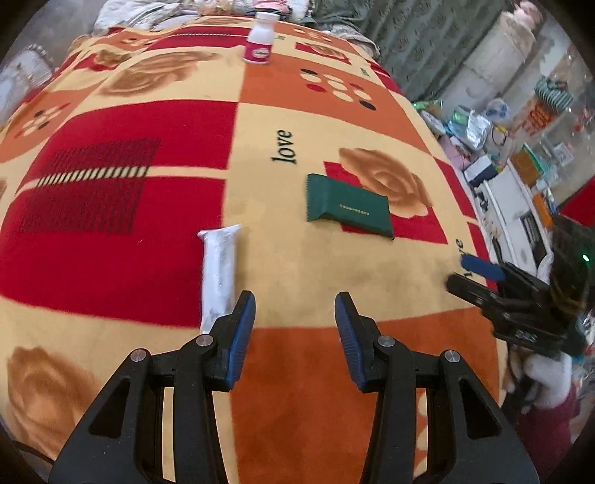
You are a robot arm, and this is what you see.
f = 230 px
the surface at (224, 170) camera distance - 6.3 in
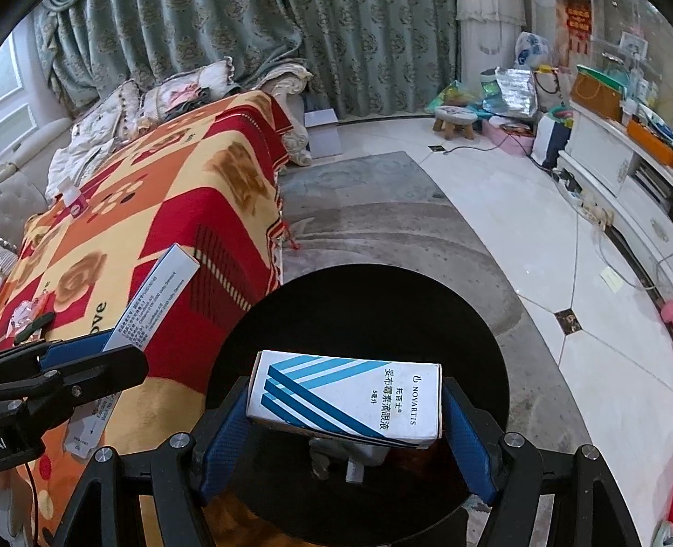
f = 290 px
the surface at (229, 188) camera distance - 12.6 in
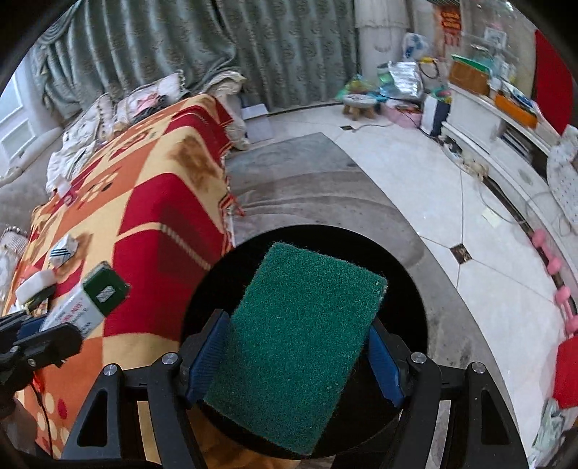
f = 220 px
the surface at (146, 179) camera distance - 10.1 in
